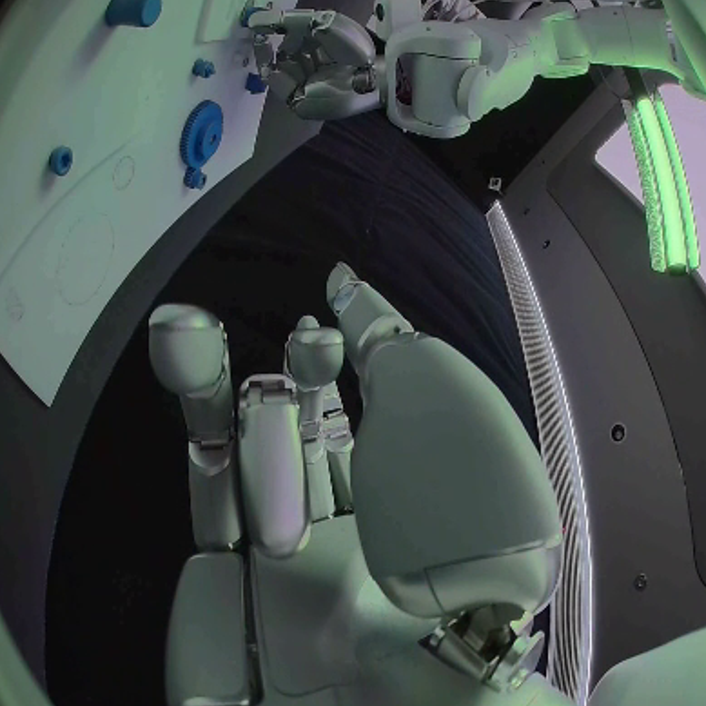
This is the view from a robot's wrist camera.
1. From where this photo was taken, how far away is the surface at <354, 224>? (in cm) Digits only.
110.8
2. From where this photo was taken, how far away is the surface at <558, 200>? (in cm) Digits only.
157.2
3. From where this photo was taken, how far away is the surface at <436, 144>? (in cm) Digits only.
243.9
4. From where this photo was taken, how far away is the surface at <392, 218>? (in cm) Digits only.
131.7
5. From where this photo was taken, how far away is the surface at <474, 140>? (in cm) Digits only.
228.2
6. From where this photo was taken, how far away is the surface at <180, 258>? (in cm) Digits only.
30.0
